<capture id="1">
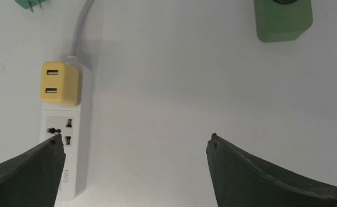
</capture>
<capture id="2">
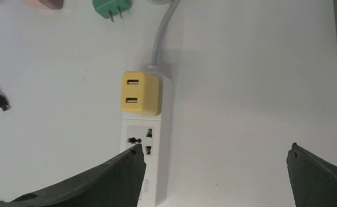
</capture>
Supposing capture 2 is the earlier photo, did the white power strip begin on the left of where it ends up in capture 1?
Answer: no
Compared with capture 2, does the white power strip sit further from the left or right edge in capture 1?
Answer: right
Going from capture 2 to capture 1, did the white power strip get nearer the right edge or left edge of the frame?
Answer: left edge
